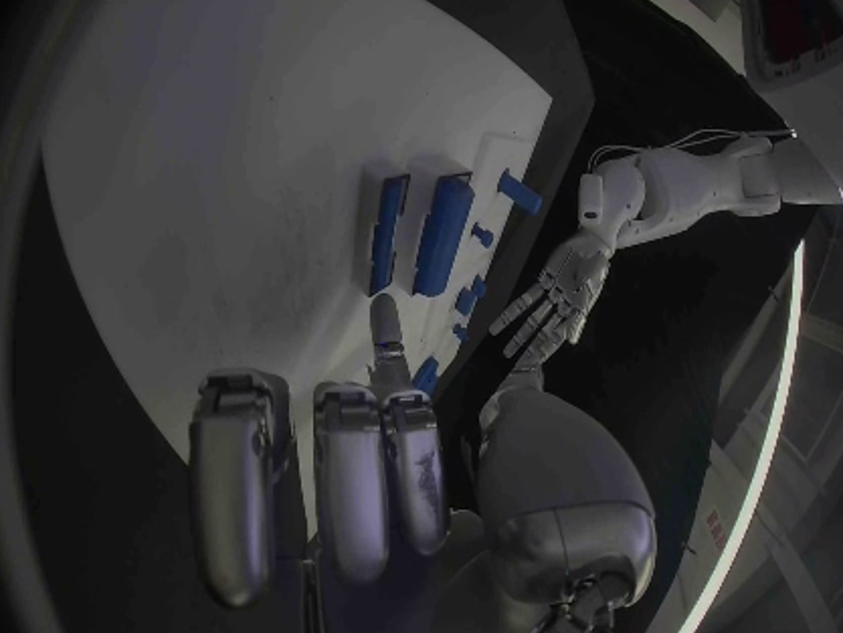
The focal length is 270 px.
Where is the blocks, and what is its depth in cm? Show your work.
Position in the image: (443, 231)
Opposite edges: (423, 228), (460, 239)
Size in the image = sqrt((460 - 423)^2 + (239 - 228)^2) = 39 px
True size: about 2.4 cm
Depth = focal length * true size / size in the image = 270 * 2.4 / 39 = 16.6 cm
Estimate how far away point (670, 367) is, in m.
0.754
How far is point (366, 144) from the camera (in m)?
0.117
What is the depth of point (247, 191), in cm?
7.8
